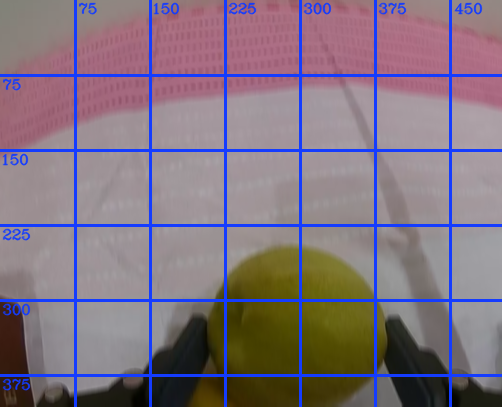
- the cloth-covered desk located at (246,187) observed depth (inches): 6.5
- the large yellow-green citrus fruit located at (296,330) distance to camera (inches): 3.1
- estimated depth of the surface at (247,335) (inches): 3.3
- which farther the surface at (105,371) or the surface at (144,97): surface at (144,97)
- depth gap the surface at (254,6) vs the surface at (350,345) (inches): 7.2
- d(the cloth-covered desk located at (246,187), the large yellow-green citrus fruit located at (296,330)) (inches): 3.9
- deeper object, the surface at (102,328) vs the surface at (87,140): surface at (87,140)
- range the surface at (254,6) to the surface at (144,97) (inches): 6.3
